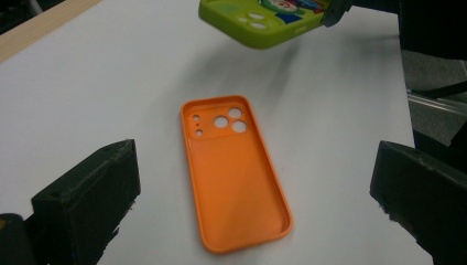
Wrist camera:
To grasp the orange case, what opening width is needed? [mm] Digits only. 75
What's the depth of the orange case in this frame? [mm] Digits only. 225
